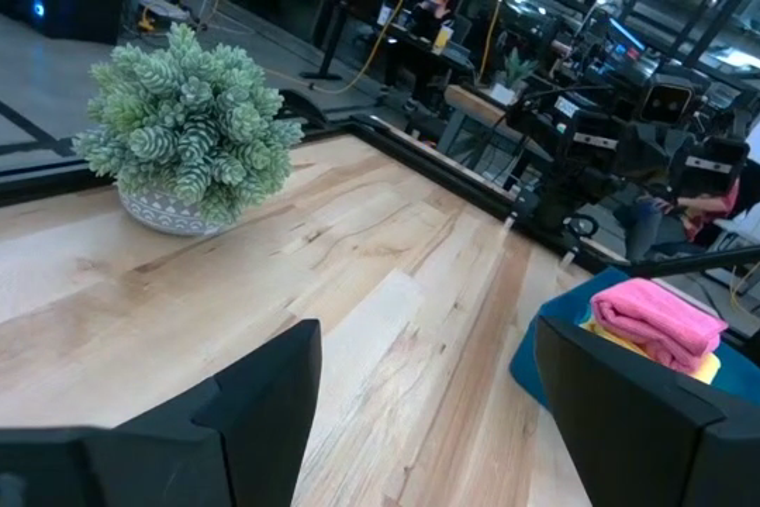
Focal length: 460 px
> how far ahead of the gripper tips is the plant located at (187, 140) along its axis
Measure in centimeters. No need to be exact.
Estimated 20cm.
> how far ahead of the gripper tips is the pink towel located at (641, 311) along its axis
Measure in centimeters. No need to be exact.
Estimated 24cm.
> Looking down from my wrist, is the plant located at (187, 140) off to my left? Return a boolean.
true
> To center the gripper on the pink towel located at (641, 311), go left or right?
My answer: right.
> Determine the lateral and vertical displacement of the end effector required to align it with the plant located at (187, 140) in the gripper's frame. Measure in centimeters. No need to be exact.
Shift 13cm to the left and 3cm up.
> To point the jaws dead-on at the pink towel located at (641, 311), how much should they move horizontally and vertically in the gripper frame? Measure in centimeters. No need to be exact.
Go 20cm to the right and 11cm down.
